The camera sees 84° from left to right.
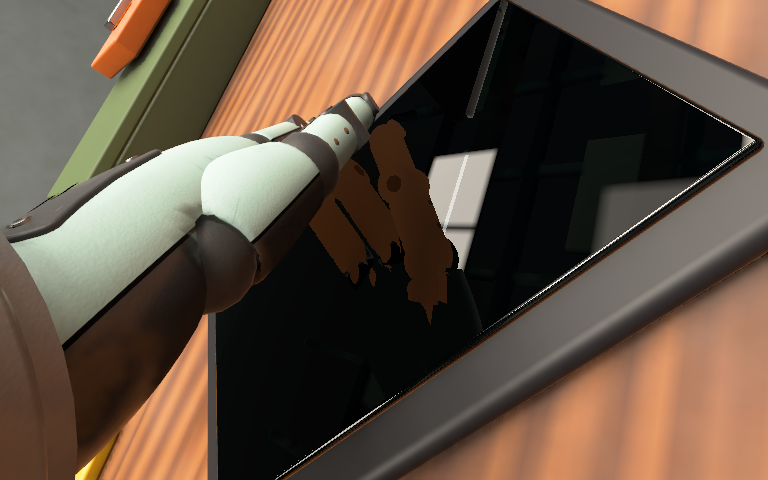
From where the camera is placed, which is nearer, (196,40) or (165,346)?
(165,346)

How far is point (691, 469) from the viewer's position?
2.75 inches

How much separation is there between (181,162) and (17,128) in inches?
291.89

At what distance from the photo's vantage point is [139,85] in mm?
299

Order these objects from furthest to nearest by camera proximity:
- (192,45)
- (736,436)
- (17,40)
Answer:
1. (17,40)
2. (192,45)
3. (736,436)

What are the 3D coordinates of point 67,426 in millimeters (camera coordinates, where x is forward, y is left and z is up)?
(45, 33, -20)

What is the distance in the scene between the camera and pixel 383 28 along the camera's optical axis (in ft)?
0.683

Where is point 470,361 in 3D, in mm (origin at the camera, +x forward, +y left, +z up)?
(94, -19, -27)

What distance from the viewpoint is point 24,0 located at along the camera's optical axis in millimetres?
5583

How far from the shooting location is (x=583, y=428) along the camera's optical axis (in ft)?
0.270

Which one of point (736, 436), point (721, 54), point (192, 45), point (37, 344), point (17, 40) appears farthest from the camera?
point (17, 40)

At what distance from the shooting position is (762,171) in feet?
0.244

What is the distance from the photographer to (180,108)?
0.312 m

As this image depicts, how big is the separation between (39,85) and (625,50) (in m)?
7.597

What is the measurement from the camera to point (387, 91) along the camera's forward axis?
18.1 cm

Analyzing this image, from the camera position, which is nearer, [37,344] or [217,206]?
[37,344]

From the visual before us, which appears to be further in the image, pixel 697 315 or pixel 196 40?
pixel 196 40

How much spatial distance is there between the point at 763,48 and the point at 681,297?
60mm

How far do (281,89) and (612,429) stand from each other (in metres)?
0.246

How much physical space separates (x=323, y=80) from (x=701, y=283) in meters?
0.199

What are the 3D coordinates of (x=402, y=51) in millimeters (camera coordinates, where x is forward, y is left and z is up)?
(187, -8, 83)

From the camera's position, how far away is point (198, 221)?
0.076 m

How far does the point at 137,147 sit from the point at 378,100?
0.657ft
